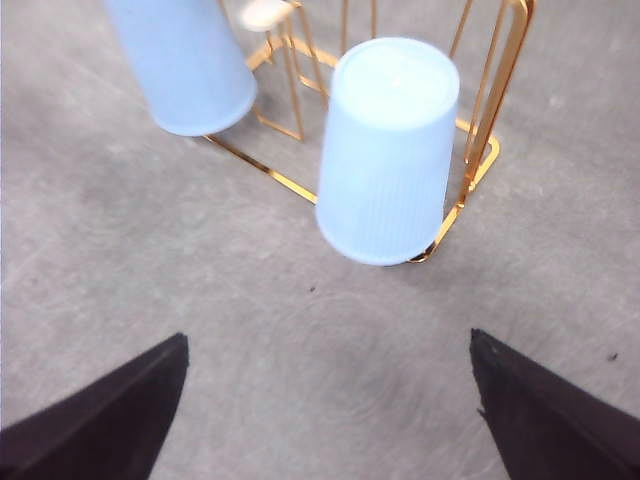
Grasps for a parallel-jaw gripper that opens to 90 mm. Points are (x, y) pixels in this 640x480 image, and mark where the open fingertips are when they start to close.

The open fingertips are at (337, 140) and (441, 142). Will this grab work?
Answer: No

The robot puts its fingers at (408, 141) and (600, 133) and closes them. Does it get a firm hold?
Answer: No

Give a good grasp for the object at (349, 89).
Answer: [[306, 137], [475, 145]]

